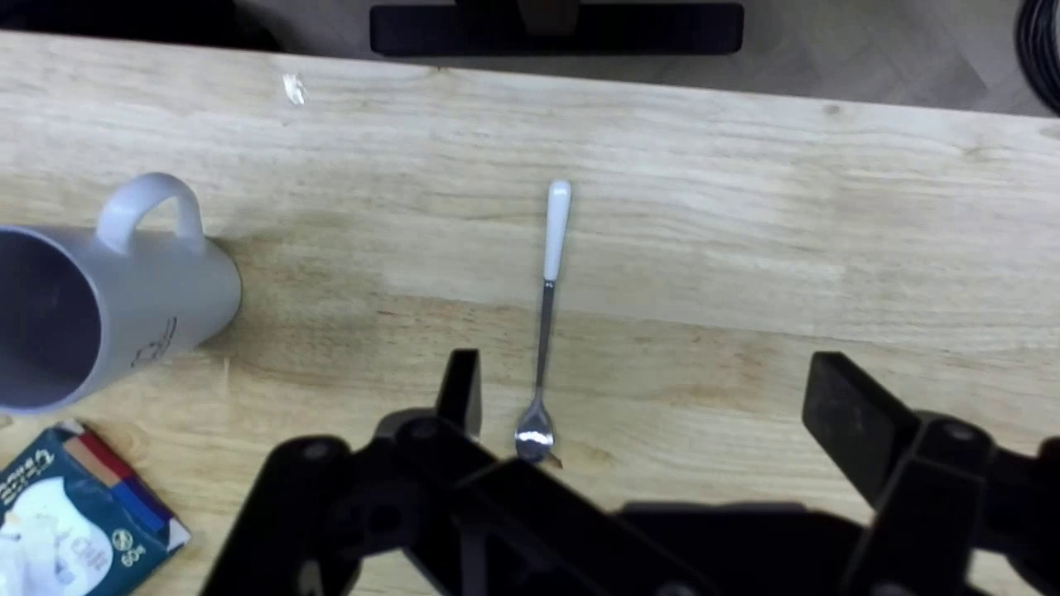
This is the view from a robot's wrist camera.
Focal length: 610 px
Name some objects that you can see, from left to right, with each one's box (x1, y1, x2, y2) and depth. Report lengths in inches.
1. white mug: [0, 173, 241, 414]; 13.4 in
2. green cardboard box: [0, 421, 190, 596]; 15.3 in
3. spoon with white handle: [514, 180, 571, 463]; 15.1 in

